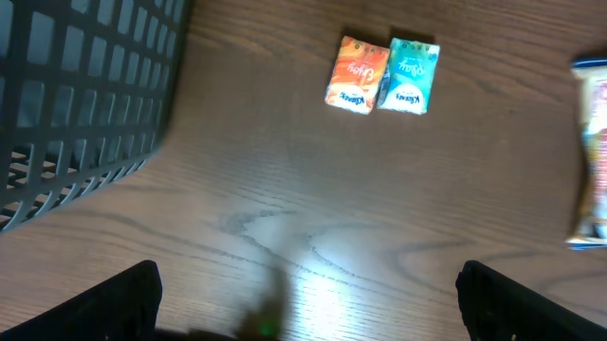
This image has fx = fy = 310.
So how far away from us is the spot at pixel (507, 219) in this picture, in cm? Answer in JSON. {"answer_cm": 37.5}
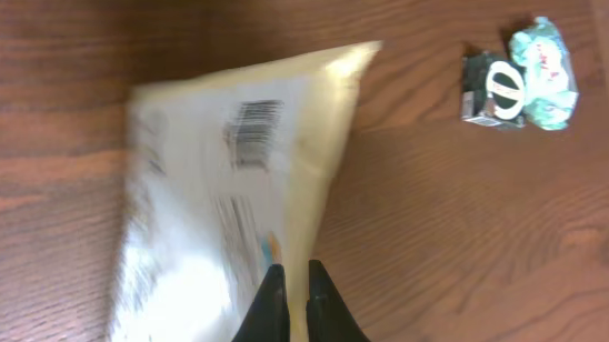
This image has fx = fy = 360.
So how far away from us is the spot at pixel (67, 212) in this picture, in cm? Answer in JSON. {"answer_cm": 19.5}
